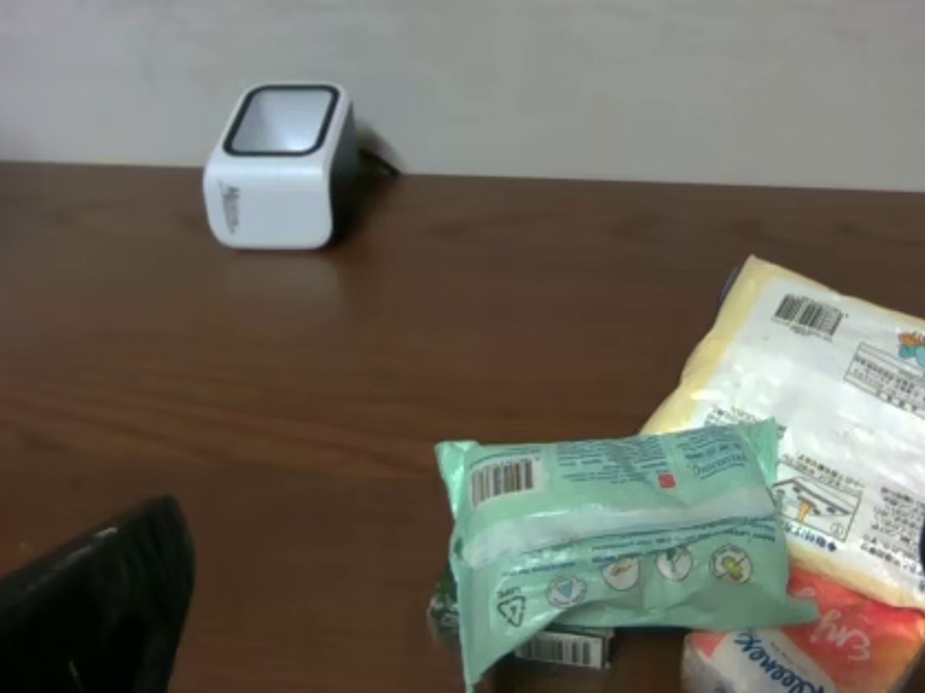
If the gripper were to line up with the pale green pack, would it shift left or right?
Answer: right
